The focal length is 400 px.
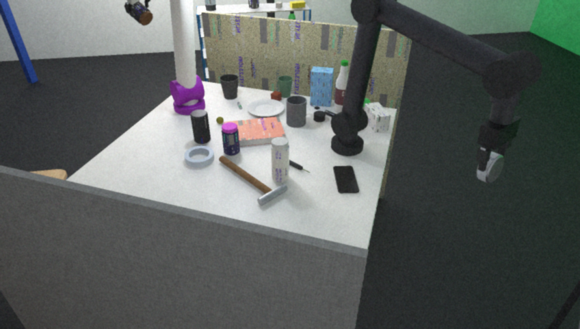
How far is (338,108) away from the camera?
1.788 metres

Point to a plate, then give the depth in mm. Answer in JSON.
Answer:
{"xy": [265, 107], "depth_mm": 1836}

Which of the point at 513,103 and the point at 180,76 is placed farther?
the point at 180,76

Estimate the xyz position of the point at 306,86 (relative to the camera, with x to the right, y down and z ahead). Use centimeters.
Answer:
(8.9, -41.7, 214.2)

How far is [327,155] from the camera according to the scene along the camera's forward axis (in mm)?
1531

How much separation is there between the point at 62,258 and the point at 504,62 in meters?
1.170

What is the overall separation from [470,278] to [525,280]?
0.261m

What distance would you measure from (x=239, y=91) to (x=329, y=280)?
1395 mm

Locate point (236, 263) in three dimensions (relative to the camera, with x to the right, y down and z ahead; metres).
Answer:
(-0.106, 0.197, 0.802)

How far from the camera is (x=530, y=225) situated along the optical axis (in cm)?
222.7

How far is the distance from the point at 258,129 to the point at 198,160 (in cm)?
29.4

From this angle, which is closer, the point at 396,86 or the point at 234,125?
the point at 234,125

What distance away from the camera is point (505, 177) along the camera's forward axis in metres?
2.585

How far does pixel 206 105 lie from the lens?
185.3 centimetres

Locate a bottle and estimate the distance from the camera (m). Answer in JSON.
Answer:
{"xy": [340, 86], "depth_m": 1.726}

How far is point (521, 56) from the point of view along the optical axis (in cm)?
95.6

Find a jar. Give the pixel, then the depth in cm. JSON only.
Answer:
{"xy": [280, 159], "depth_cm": 133.3}

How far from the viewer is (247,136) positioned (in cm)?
158.3

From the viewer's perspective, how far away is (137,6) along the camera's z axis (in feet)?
6.243
